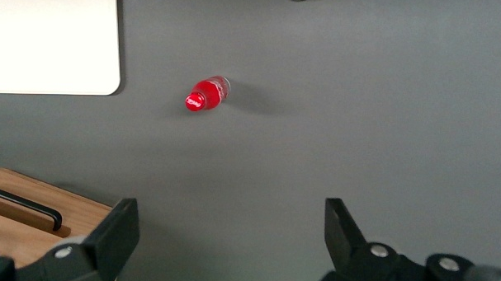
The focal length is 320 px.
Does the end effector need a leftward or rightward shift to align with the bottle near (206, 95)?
left
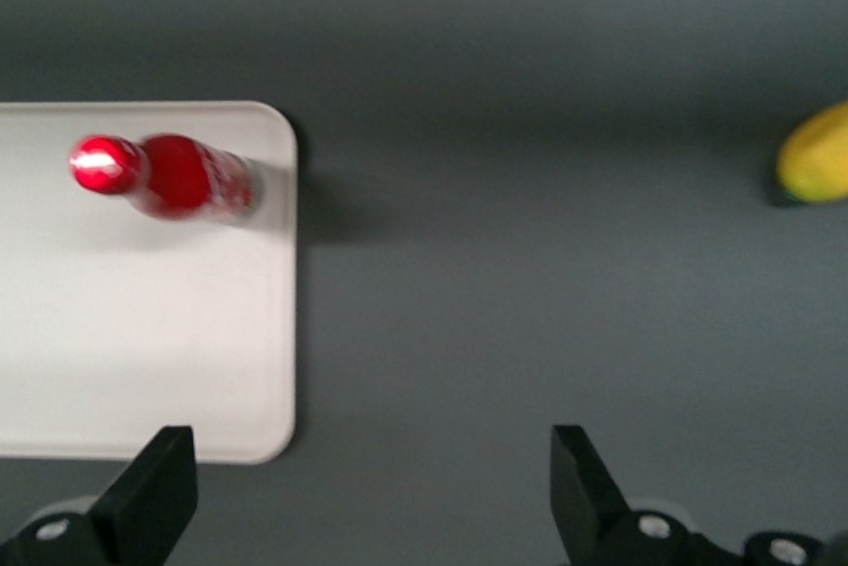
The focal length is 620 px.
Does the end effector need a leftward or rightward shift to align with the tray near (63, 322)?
left
